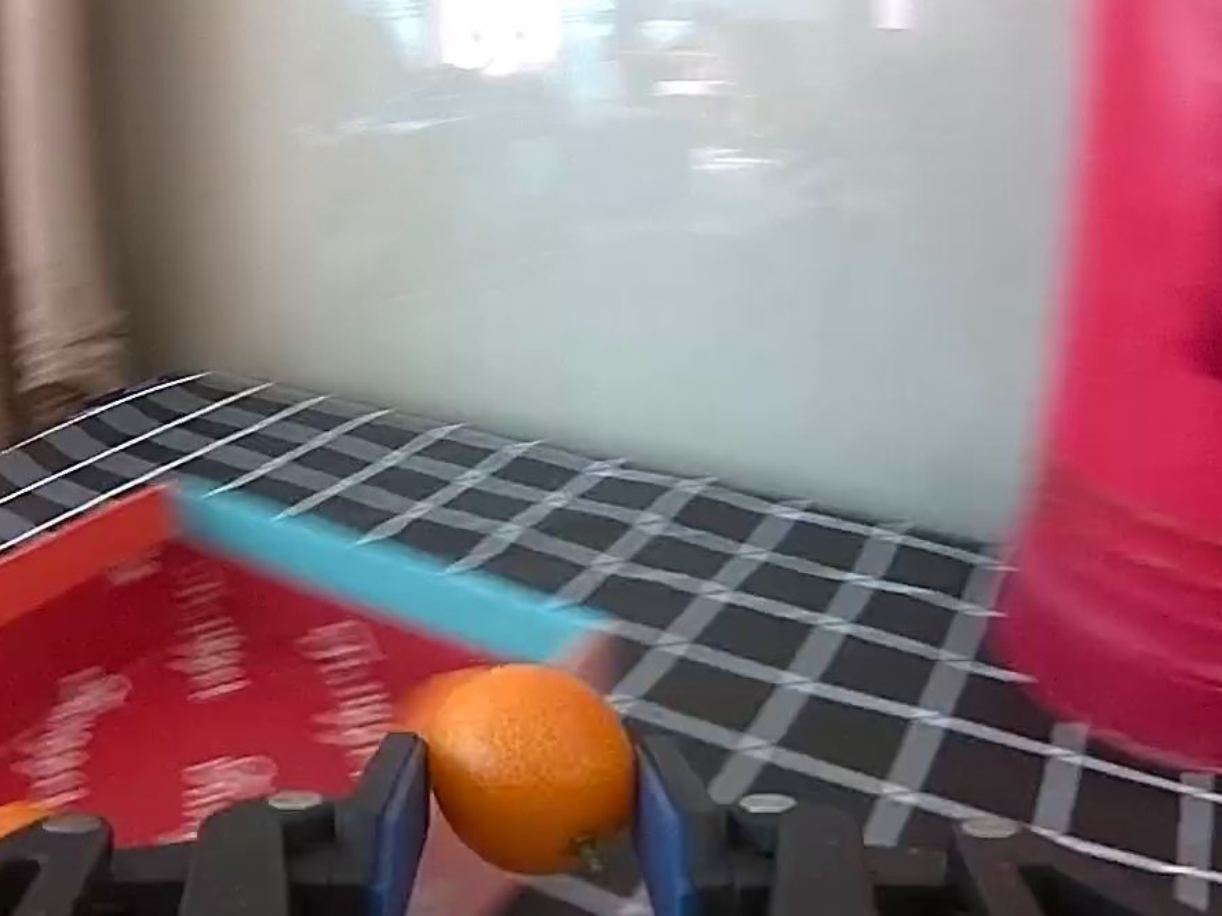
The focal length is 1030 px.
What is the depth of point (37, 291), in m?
0.586
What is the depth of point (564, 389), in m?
0.519
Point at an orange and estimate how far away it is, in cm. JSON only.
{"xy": [528, 759], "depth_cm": 11.8}
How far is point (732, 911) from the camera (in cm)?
9.1
